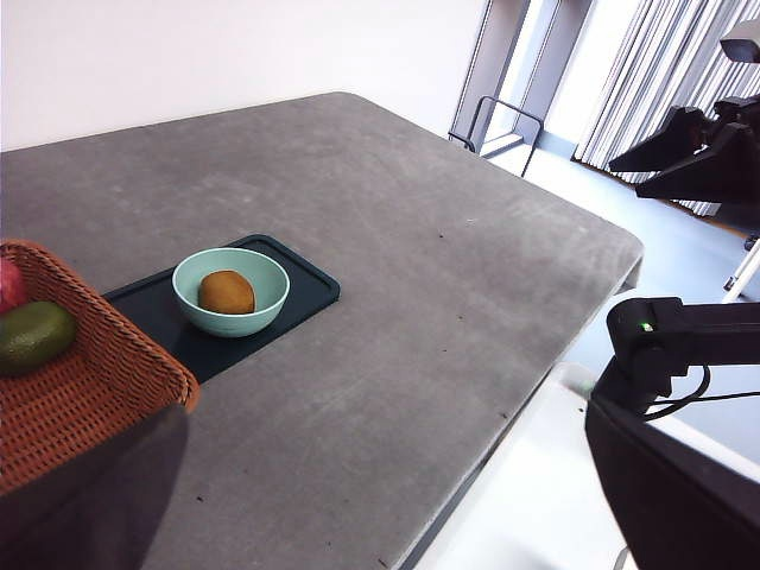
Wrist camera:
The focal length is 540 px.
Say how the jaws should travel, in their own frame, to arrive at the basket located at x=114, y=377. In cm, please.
25.1 to the left, 17.9 down and 32.8 forward
